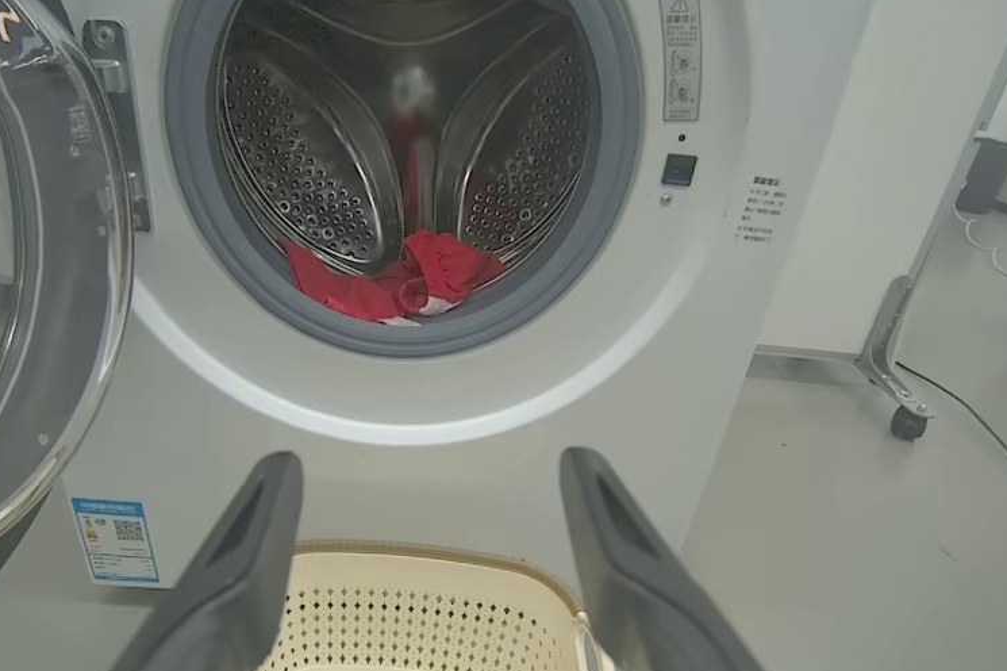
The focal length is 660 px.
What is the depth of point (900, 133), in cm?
101.4
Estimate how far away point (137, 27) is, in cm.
42.6
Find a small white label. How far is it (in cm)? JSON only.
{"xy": [115, 537], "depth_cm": 63.2}
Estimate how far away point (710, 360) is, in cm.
53.4
